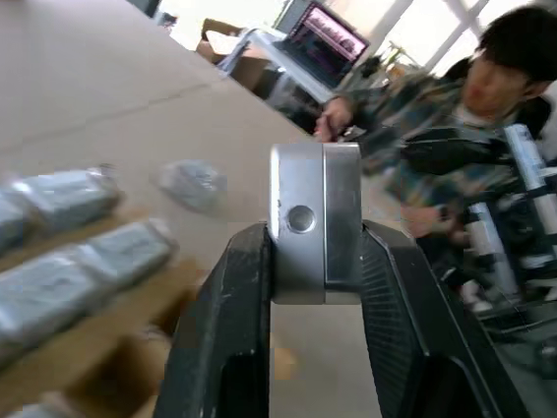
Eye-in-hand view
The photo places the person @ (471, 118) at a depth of 101.8 centimetres.
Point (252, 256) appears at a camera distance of 7.9 centimetres.
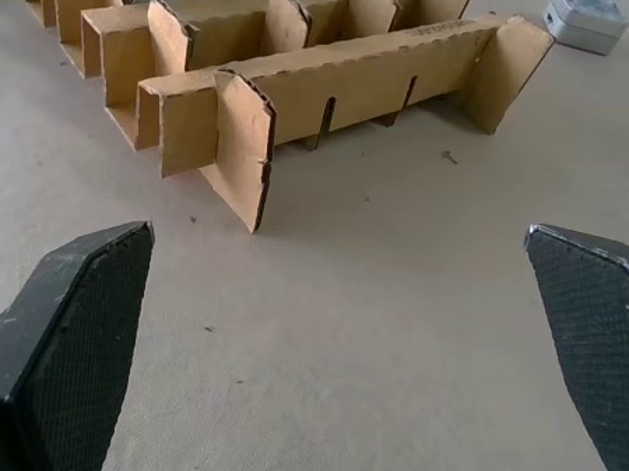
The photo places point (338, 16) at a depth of 23.8 centimetres.
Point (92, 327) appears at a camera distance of 7.2 centimetres.
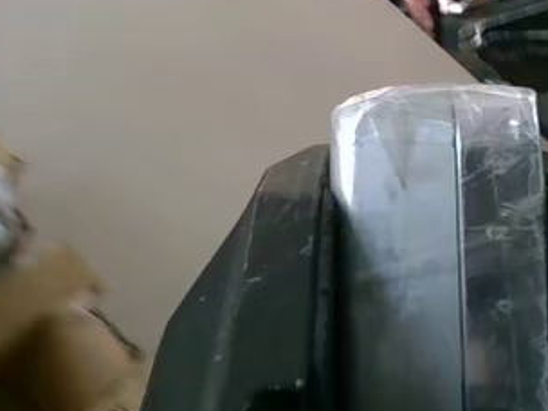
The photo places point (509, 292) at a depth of 7.1 centimetres.
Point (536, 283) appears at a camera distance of 7.1 centimetres.
